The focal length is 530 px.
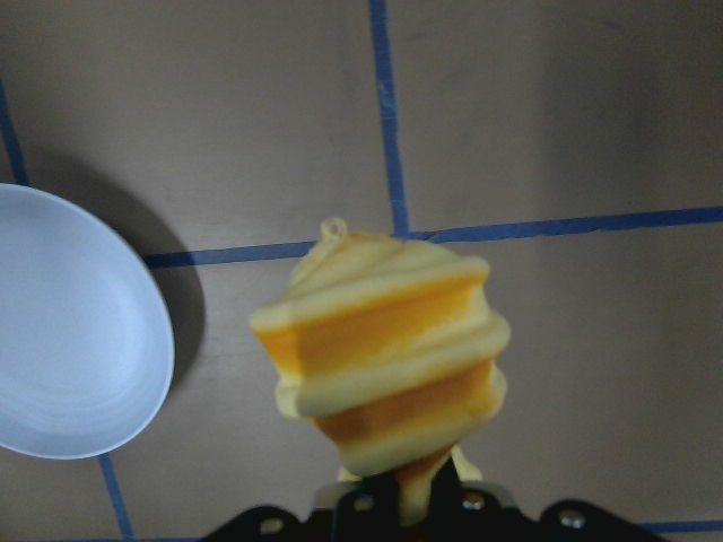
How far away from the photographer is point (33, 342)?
380 mm

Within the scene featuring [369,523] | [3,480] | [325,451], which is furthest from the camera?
[3,480]

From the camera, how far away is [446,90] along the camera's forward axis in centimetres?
31.0

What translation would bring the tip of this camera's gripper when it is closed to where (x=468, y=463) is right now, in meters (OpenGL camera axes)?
(0.064, -0.083, -0.224)

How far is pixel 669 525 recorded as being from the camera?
39.4cm

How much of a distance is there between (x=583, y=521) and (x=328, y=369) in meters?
0.059

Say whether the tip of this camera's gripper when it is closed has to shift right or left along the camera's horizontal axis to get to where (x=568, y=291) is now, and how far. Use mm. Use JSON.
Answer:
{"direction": "right", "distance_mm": 122}

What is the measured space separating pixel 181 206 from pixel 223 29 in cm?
11.1

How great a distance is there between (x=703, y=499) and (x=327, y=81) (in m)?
0.399

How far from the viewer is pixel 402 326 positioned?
0.115 metres

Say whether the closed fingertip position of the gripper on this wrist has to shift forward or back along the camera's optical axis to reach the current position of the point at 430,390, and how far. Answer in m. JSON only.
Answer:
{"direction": "back", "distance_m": 0.043}

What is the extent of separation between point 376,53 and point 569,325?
0.700ft

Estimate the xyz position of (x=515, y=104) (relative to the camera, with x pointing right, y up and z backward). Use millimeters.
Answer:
(90, 98, -310)

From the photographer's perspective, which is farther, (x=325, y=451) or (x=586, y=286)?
(x=325, y=451)

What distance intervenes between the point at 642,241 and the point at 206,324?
0.963ft

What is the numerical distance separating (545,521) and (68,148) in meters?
0.348

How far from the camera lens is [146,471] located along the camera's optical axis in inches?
16.23

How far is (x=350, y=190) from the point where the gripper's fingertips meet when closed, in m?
0.204

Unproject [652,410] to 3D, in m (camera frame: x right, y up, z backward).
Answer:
(0.201, -0.097, -0.365)

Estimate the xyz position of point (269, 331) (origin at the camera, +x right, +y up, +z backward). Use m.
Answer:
(-0.021, -0.013, -0.116)

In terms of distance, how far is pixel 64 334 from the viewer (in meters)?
0.377

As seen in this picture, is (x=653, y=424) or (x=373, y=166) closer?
(x=373, y=166)

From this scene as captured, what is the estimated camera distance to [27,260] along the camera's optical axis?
360mm

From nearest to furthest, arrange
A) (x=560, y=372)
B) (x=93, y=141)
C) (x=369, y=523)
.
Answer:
(x=369, y=523), (x=93, y=141), (x=560, y=372)

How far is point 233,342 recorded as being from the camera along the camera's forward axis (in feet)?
1.219

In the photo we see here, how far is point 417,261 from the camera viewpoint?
118 millimetres
